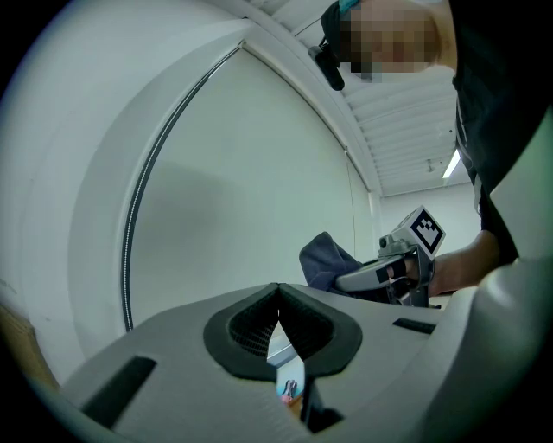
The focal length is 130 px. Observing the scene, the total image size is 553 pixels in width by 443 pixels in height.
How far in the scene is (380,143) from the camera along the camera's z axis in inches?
70.82

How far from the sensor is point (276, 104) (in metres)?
0.729

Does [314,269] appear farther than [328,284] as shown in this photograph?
Yes

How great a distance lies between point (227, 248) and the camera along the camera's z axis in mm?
408

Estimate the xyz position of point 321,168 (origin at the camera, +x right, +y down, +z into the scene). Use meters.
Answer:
(0.383, -0.429, 1.005)

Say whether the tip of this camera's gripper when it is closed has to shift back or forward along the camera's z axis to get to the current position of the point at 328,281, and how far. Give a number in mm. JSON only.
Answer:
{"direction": "forward", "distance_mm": 68}

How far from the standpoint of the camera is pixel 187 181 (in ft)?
1.132

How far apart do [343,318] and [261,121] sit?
2.649 ft

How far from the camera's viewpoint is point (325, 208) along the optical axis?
0.923 meters

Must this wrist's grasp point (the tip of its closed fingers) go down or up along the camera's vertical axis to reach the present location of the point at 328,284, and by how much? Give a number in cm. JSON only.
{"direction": "down", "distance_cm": 4.3}

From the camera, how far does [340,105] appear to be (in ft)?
4.363

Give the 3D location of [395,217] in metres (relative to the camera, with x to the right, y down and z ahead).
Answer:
(3.437, -0.071, 2.970)

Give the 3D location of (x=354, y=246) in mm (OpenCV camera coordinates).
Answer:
(901, 298, 1340)

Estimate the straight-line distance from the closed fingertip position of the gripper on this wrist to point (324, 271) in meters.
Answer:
0.109

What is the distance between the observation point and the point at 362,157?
205.6 cm

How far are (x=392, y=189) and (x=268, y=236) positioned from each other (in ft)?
14.477

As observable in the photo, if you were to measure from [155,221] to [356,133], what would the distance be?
2578 mm

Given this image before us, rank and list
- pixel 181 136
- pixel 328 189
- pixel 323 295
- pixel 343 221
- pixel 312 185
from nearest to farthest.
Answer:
pixel 323 295, pixel 181 136, pixel 312 185, pixel 328 189, pixel 343 221

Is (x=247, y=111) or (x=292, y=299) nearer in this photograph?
(x=292, y=299)

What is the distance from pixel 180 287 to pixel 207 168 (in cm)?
37.9

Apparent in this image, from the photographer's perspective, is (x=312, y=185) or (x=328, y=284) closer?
(x=328, y=284)

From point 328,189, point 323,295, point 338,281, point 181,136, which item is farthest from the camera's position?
point 328,189

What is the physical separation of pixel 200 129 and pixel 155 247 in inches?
16.64

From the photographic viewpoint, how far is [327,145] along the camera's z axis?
1244mm

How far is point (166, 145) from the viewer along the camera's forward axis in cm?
30.1

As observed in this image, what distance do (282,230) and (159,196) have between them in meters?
0.480

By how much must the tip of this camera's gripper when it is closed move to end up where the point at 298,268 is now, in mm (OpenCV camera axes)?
(107, 191, 518)
